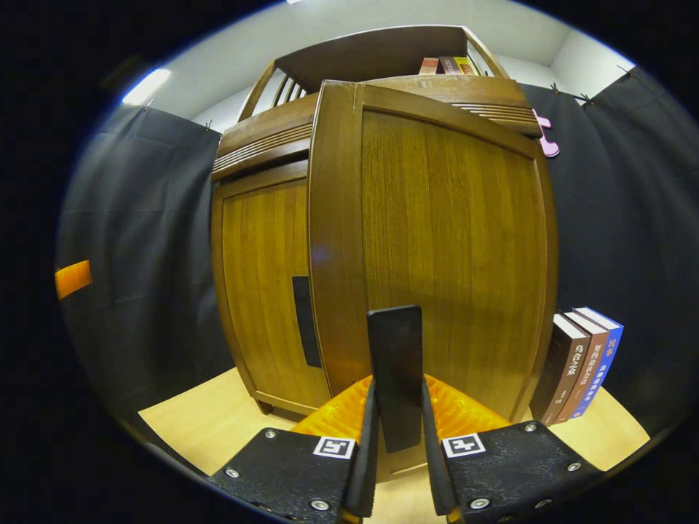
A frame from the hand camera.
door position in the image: (433, 247)
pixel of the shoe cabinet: (266, 276)
